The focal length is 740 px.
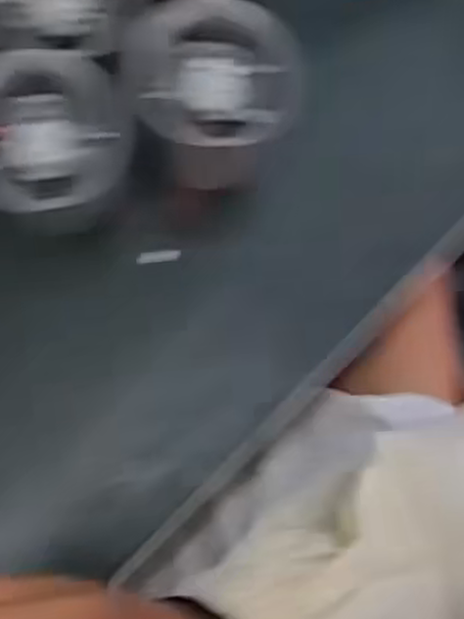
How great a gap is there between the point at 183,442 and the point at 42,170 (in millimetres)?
130

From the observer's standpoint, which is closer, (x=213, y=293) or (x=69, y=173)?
(x=69, y=173)

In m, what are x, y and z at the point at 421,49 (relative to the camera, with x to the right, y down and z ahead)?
(0.091, -0.122, 0.379)

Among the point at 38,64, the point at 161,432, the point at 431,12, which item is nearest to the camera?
the point at 38,64

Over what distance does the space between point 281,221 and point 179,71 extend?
0.259 ft

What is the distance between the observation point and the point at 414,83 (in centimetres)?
37.8

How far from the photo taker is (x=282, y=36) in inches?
12.16

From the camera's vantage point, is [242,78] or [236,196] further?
[236,196]

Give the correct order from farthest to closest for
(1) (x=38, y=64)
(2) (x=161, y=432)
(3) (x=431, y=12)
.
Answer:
(3) (x=431, y=12), (2) (x=161, y=432), (1) (x=38, y=64)

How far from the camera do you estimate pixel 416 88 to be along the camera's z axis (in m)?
0.377

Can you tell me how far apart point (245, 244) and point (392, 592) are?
173 millimetres

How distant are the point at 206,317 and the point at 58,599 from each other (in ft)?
0.602

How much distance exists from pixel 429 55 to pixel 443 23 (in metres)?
0.016

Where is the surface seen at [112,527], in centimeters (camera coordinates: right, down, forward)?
(-5.4, 9.8, 32.4)

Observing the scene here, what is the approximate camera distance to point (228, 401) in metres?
0.342

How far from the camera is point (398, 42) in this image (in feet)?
1.256

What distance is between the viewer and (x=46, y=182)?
294 millimetres

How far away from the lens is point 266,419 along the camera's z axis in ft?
1.082

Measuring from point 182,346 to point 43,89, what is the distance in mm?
118

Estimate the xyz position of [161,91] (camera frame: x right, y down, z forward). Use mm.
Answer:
(-26, -81, 303)

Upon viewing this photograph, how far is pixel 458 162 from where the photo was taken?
364 mm

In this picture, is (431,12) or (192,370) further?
(431,12)

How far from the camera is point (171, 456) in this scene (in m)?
0.338
